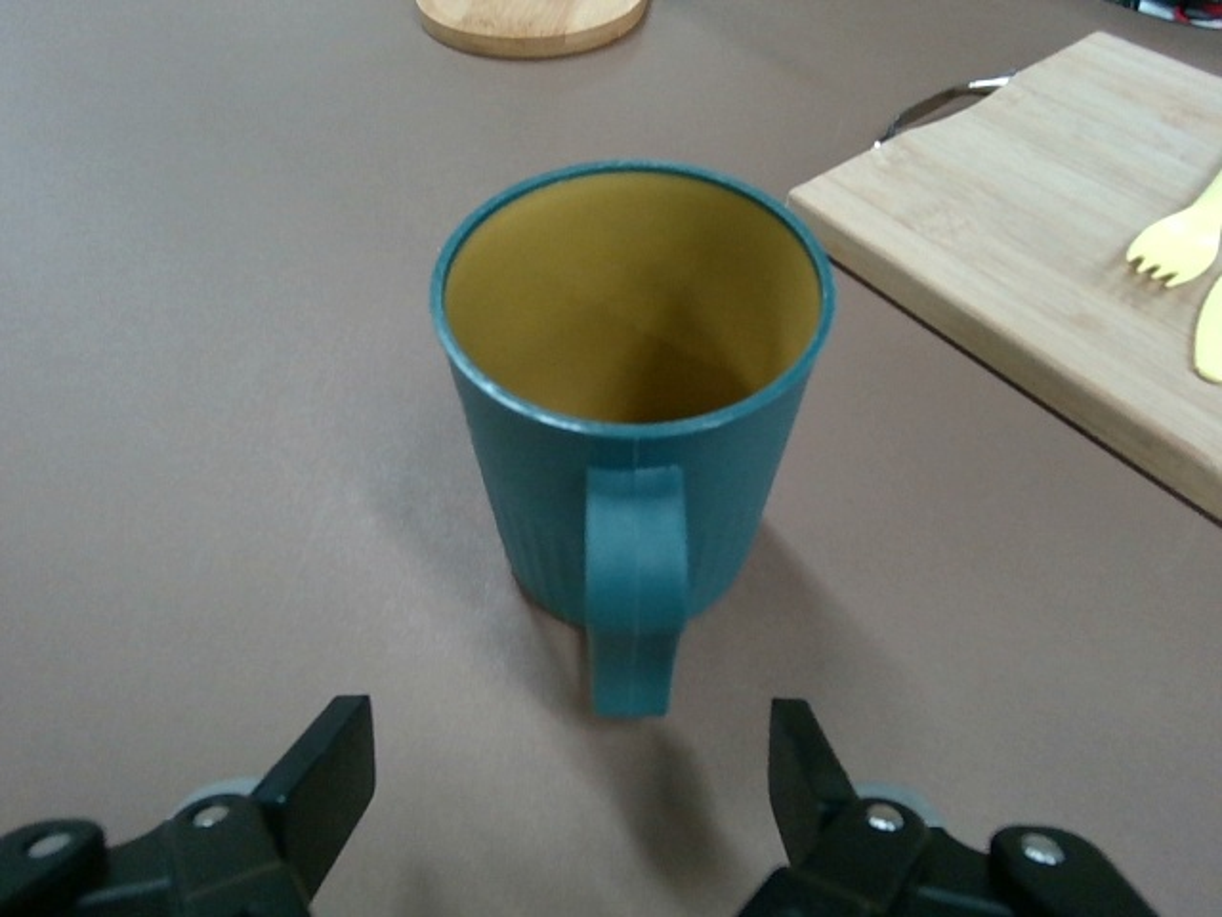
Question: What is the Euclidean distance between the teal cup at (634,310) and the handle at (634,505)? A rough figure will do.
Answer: 4 inches

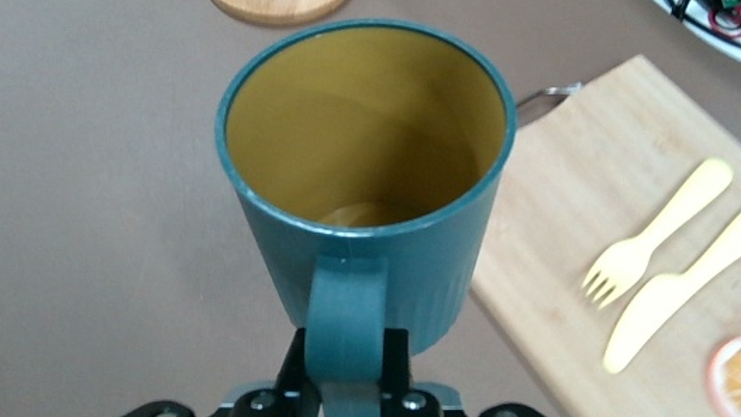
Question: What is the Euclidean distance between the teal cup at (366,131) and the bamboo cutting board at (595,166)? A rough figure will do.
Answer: 9 inches

